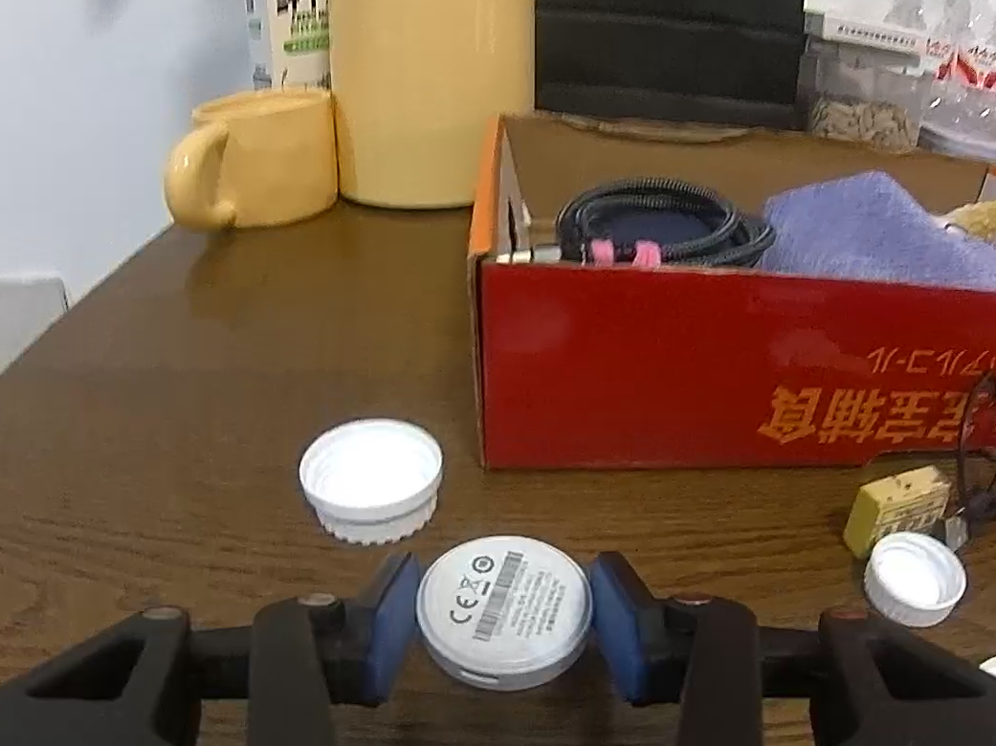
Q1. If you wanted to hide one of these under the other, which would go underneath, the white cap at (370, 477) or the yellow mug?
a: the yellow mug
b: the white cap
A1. b

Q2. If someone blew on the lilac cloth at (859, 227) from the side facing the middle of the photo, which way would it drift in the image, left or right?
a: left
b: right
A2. b

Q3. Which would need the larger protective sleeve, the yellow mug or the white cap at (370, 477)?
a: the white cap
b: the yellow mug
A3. b

